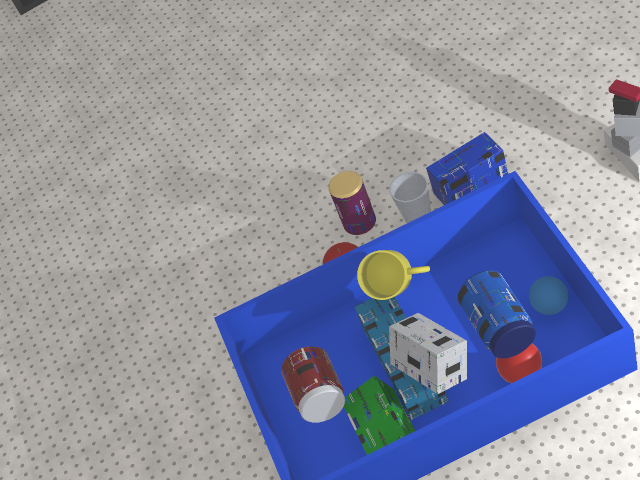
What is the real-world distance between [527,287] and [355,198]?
0.358m

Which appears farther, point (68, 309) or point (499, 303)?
point (68, 309)

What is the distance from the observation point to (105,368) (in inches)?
87.04

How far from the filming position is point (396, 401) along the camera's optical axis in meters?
1.942

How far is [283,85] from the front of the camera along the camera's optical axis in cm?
257.0

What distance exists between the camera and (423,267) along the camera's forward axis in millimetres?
1950

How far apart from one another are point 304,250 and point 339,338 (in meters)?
0.231

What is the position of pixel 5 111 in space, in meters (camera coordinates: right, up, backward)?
(-0.753, 0.308, -2.777)

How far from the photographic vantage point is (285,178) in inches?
94.21

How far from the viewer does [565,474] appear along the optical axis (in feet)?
6.009

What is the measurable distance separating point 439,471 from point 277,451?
0.875ft

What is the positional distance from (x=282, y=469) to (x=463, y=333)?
1.389 ft

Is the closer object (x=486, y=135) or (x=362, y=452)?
(x=362, y=452)

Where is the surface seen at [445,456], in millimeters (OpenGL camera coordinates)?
(203, -350, -1877)

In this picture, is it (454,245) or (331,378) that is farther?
(454,245)

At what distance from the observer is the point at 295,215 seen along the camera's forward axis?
2.323 m

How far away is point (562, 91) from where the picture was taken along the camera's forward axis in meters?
2.337
